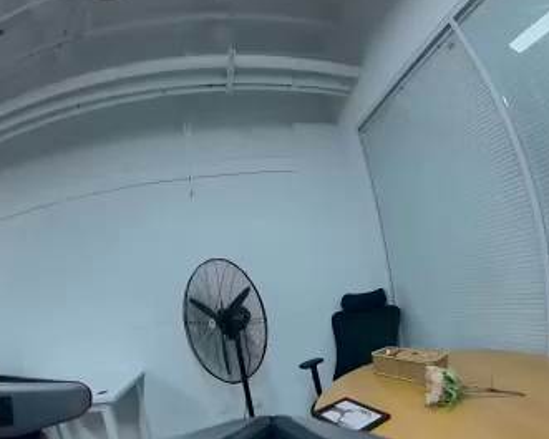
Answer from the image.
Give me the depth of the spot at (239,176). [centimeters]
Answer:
200 cm
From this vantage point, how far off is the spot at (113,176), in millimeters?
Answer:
1836 mm
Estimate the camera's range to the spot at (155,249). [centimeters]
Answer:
171 cm
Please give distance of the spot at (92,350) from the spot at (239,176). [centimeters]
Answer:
171 cm
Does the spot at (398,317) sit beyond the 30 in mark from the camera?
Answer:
Yes
